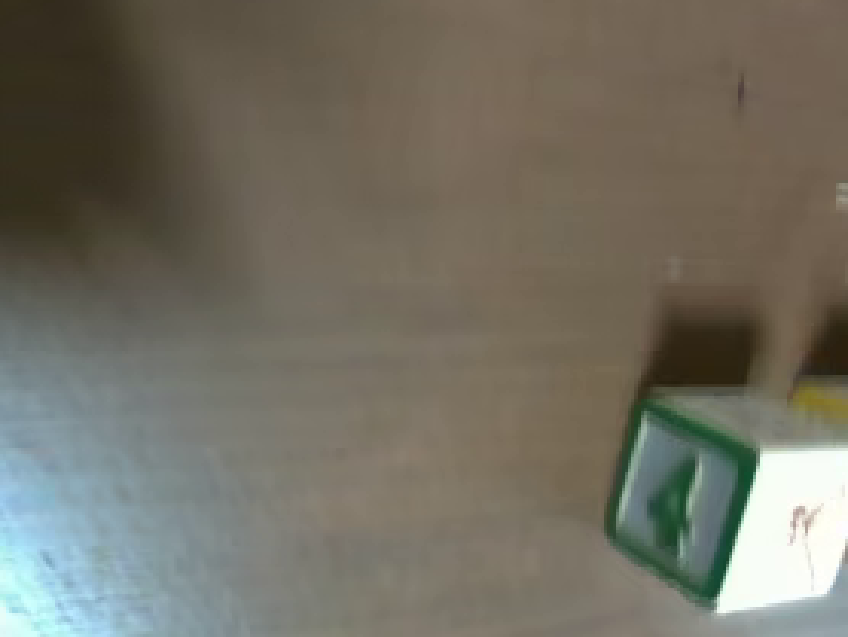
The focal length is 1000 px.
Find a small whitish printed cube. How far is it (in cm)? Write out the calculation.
Pixel: (745, 476)
Edge pixels: (620, 462), (846, 537)
Size in pixels = sqrt((846 - 620)**2 + (537 - 462)**2) = 238 px
Real size ~ 4.1 cm
Distance from the camera = focal length * real size / size in pixels = 1000 * 4.1 / 238 = 17.2 cm
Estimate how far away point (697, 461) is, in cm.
16.9
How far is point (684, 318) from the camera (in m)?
0.181
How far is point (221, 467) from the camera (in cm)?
14.5
